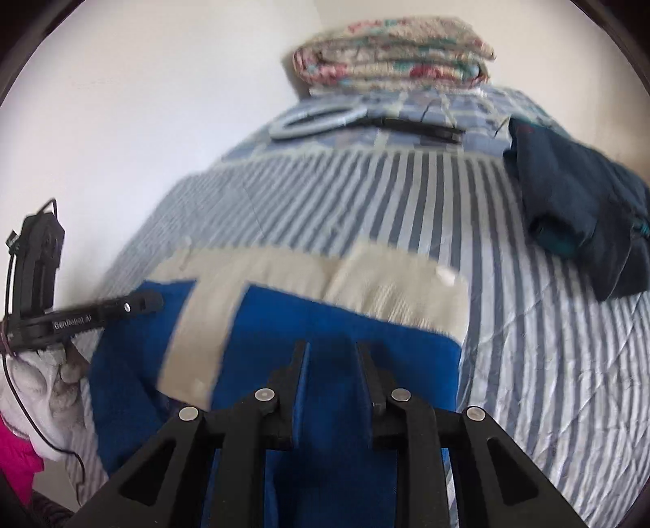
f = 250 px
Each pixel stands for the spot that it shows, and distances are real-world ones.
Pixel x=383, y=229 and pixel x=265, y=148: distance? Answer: 42.0 centimetres
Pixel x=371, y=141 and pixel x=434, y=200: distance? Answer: 20.4 centimetres
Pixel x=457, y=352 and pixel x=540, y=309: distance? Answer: 10.0 centimetres
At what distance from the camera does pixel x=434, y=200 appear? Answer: 25.5 centimetres
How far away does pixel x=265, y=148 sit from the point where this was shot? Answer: 51.2 centimetres
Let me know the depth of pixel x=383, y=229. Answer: 24.4 centimetres
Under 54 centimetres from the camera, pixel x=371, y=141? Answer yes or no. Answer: yes
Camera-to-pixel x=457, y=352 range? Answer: 13.5 centimetres
